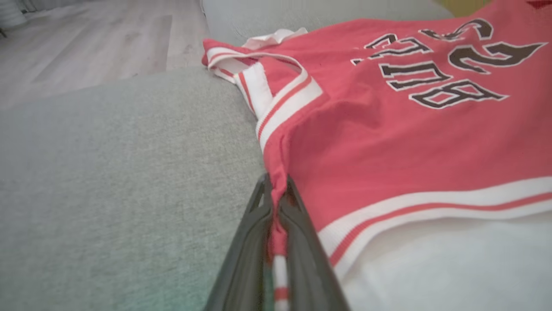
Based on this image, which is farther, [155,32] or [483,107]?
[155,32]

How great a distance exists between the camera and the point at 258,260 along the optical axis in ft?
0.22

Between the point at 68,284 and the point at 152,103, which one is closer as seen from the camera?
the point at 68,284

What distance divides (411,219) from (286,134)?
0.225ft

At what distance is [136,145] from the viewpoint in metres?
0.14

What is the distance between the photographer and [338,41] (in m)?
0.22

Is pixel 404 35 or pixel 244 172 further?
pixel 404 35

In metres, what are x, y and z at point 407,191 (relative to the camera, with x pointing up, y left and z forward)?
(-0.013, -0.065, 0.103)

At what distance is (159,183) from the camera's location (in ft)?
0.37

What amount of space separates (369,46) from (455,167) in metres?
0.15

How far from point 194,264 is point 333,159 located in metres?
0.08

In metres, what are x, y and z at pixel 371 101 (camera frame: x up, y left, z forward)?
(0.041, -0.061, 0.136)

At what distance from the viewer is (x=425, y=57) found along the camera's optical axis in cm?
17.3

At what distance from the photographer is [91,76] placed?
40.43 inches

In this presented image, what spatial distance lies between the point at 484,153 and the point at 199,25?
1.81 meters

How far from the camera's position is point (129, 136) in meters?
0.14

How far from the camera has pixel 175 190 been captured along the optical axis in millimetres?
109

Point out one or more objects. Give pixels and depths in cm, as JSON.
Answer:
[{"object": "red jersey", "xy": [388, 143], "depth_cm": 12.0}]
